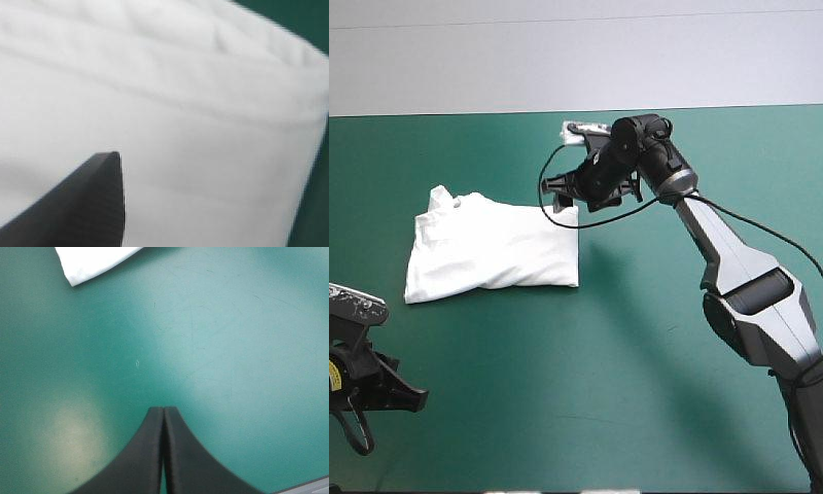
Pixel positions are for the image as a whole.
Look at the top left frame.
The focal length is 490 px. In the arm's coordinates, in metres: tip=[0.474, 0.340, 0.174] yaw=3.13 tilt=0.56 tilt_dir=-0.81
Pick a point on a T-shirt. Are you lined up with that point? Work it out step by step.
T-shirt: at (105, 121)
Going straight down, the gripper lands at: (319, 143)
Offset right in the picture ~ -0.102 m
Offset up in the picture ~ 0.003 m
Picture right, in the arm's axes = (cos(yaw), sin(yaw)) = (cos(3.13), sin(3.13)) = (-1.000, 0.012)
Picture up, in the arm's axes = (-sin(yaw), cos(yaw)) = (-0.012, -1.000)
Move = offset right * picture right + offset up * picture up = -0.102 * (-1.000, 0.012) + 0.003 * (-0.012, -1.000) = (0.102, -0.004) m
Target = tip + move = (0.474, 0.340) + (0.102, -0.004) = (0.576, 0.336) m
Length of the move = sqrt(0.102**2 + (-0.004)**2) = 0.102 m
Lined up (within 0.02 m)? 0.102 >= 0.02, so no
